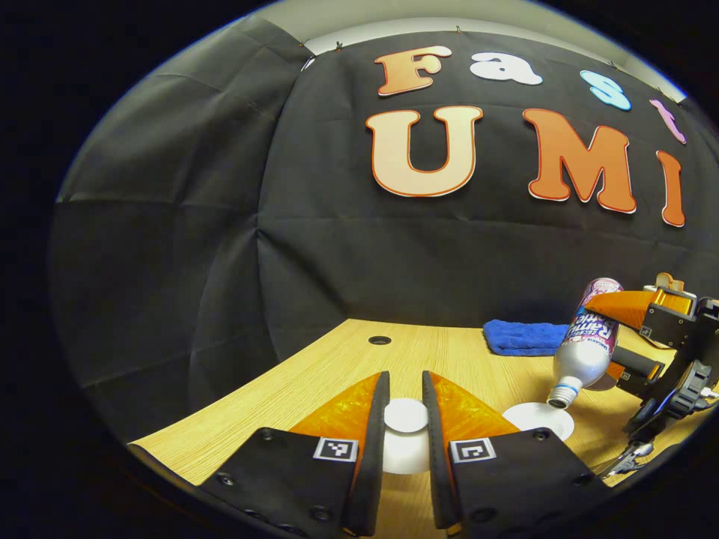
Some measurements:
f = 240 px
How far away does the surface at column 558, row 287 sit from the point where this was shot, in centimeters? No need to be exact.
49 centimeters
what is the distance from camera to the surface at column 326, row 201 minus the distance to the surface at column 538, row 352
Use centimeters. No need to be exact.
28 centimeters
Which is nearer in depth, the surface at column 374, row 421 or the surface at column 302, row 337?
The surface at column 374, row 421
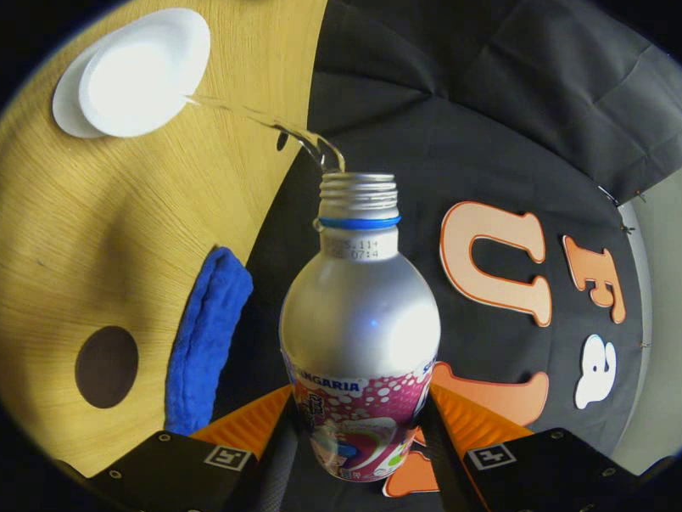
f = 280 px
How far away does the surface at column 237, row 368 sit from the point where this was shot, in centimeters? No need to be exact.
42 centimeters
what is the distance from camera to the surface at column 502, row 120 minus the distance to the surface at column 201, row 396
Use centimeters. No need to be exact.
30 centimeters
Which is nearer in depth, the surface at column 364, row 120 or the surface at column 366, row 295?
The surface at column 366, row 295
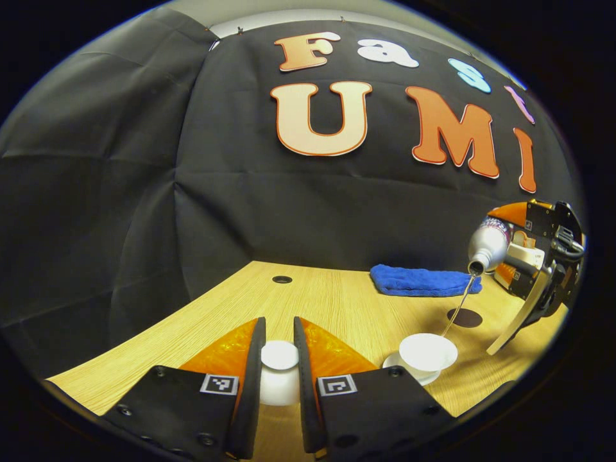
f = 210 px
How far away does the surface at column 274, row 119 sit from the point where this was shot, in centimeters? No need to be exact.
59 centimeters
